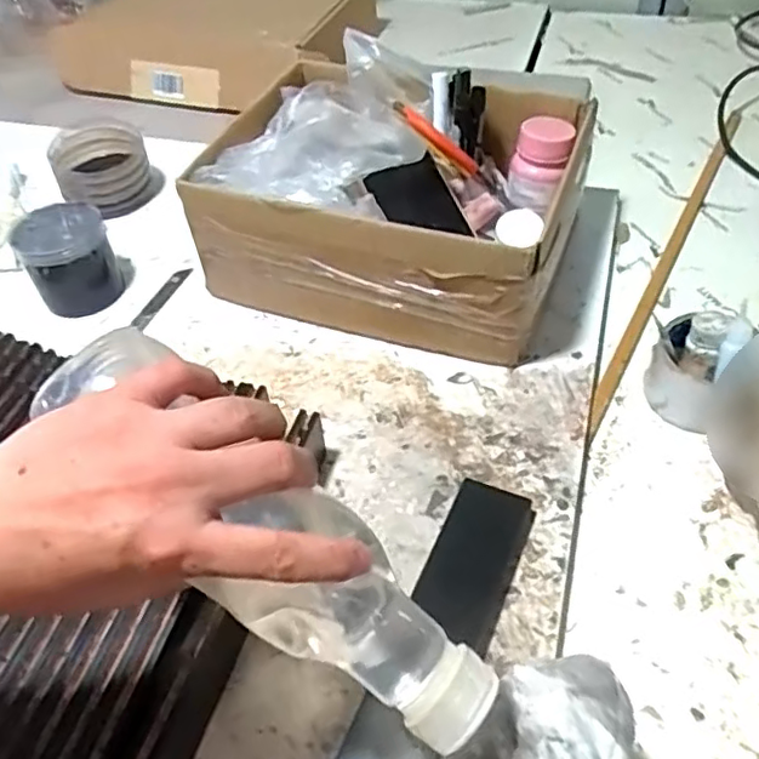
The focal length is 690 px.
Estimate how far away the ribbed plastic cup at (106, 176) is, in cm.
79.5
